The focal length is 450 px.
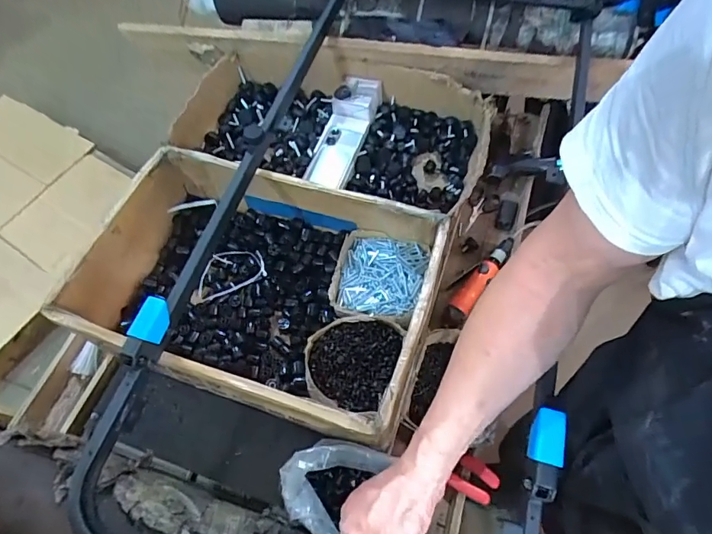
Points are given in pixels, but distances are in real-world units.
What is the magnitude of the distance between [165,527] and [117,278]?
441 millimetres

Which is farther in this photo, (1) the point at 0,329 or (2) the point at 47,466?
(1) the point at 0,329

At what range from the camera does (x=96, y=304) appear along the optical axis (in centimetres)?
73.3

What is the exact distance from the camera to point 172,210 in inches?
34.52

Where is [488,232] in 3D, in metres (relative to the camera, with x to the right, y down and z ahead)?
(0.267, -0.070, 0.920)

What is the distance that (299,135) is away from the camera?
3.360 ft

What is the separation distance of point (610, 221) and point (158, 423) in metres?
0.712

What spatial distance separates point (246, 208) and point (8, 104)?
5.996 ft

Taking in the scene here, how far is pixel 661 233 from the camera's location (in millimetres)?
314

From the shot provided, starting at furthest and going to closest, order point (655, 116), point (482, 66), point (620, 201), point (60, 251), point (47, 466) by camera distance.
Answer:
1. point (60, 251)
2. point (482, 66)
3. point (47, 466)
4. point (620, 201)
5. point (655, 116)

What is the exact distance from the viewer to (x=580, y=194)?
35.0 cm

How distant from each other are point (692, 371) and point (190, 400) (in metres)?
0.708

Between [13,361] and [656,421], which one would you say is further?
[13,361]

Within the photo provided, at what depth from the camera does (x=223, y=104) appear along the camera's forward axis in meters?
1.019

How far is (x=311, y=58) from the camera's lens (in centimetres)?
95.7

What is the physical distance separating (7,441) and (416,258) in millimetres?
616

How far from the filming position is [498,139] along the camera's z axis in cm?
106.6

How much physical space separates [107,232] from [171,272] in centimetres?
13.5

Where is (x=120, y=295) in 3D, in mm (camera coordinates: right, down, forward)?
(-413, 50, 797)

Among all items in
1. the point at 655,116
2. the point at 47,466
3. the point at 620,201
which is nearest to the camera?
the point at 655,116

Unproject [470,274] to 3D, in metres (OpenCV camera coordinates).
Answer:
(0.215, 0.014, 0.855)

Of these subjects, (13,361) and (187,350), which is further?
(13,361)

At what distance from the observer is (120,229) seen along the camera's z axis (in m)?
0.762
